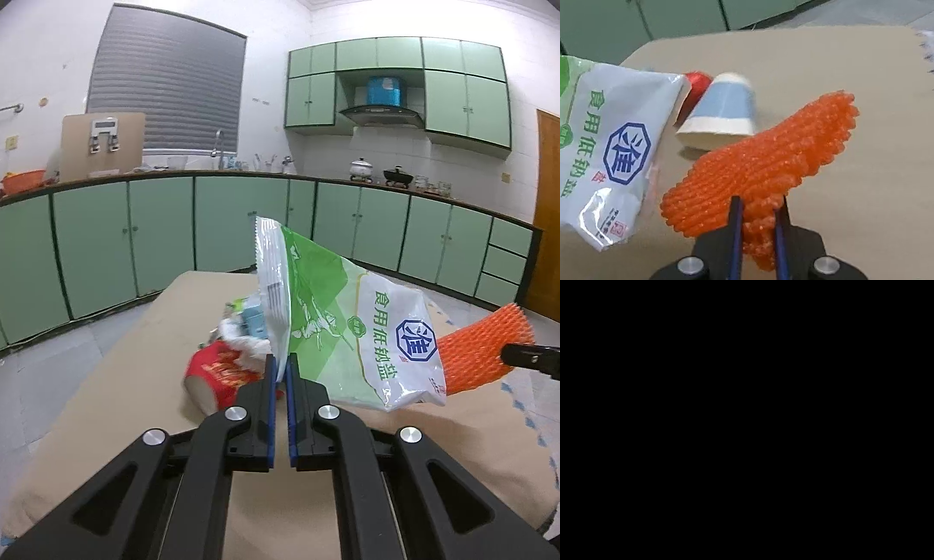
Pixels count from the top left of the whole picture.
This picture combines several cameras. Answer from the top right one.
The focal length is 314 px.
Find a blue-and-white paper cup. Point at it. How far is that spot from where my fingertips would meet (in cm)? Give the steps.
Where the fingertips would meet: pixel (761, 215), depth ~ 12.9 cm
Blue-and-white paper cup: pixel (720, 117), depth ~ 29.9 cm
Forward = object depth - fingertip depth = 29.9 - 12.9 = 17.0 cm
Right of the fingertips ~ -3.8 cm
Down from the fingertips ~ -4.9 cm
Distance = sqrt(forward**2 + right**2 + down**2) = sqrt(17.0**2 + (-3.8)**2 + (-4.9)**2) = 18.1 cm
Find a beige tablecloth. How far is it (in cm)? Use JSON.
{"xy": [858, 204], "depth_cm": 23.5}
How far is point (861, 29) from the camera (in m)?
0.47
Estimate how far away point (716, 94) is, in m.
0.32
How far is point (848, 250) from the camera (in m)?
0.21
